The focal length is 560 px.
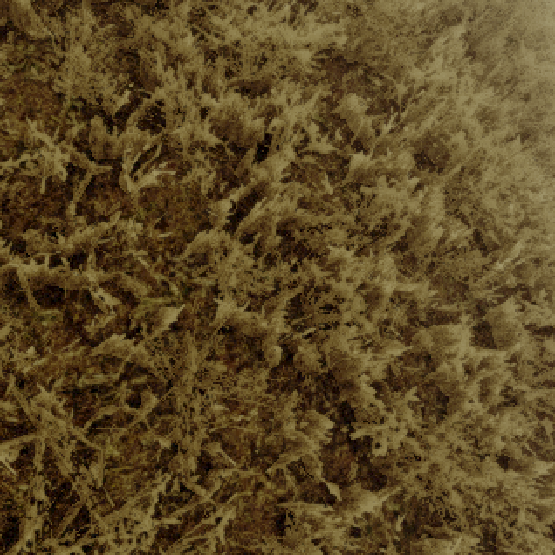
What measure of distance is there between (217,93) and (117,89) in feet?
1.93

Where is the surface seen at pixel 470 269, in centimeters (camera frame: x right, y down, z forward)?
(134, -6, 370)

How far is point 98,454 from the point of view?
2.83 metres

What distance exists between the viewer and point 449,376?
342cm

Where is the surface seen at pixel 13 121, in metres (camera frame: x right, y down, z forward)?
(-1.37, -0.84, 3.10)

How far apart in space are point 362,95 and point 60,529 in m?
2.97

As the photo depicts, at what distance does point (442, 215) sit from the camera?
3.52 metres

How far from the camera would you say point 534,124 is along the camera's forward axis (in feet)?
14.5

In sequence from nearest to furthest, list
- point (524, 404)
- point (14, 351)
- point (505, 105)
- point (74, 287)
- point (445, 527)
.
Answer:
point (14, 351), point (74, 287), point (445, 527), point (524, 404), point (505, 105)

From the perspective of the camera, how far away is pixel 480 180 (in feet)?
11.7

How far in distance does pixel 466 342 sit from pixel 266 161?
1.64m

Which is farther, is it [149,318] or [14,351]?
[149,318]

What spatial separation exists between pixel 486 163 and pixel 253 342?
1.87 m

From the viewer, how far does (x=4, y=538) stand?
2.67 m

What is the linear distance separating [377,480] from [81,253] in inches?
81.1

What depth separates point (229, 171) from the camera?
3459mm

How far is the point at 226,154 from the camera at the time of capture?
3481mm

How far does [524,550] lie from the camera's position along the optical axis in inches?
128

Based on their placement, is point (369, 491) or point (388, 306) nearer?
point (369, 491)

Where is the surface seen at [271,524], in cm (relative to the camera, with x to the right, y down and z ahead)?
(0, 125, 304)

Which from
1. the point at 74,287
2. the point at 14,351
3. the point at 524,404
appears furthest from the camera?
the point at 524,404

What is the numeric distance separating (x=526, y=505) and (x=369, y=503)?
1062 mm

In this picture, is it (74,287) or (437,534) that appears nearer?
(74,287)
